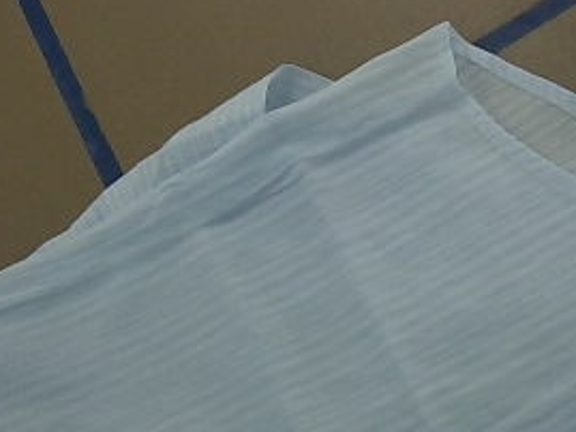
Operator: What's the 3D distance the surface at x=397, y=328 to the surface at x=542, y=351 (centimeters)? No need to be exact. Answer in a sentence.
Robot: The direct distance between the surface at x=397, y=328 and the surface at x=542, y=351 works out to 5 cm.
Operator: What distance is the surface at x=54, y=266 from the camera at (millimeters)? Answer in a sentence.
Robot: The depth of the surface at x=54, y=266 is 419 mm.
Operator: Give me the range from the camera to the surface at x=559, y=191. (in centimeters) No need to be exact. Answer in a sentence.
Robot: The distance between the lens and the surface at x=559, y=191 is 36 cm.
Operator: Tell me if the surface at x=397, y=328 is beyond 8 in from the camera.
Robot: yes
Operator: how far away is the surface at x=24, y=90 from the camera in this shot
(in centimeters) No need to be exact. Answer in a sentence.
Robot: Looking through the camera, the surface at x=24, y=90 is about 47 cm away.
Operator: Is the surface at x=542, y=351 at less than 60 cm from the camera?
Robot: yes
